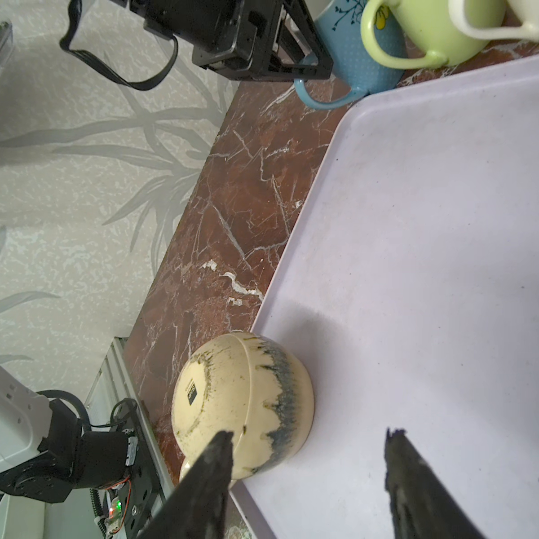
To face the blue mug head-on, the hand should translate 6.6 cm to the right and 11.3 cm up.
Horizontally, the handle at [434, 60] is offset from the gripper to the right.
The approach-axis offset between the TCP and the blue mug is 28.3 cm.
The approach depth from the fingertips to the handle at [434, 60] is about 24.7 cm.
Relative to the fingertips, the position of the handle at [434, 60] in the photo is higher.
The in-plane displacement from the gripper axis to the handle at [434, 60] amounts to 11.5 cm to the right and 12.2 cm up.
